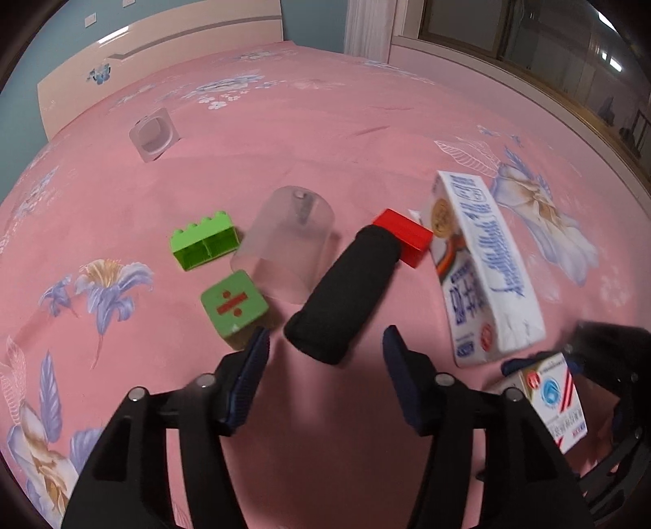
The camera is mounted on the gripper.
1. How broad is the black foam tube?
Approx. 0.035 m.
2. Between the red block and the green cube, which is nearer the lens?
The green cube.
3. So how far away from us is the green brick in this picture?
Approx. 0.142 m.
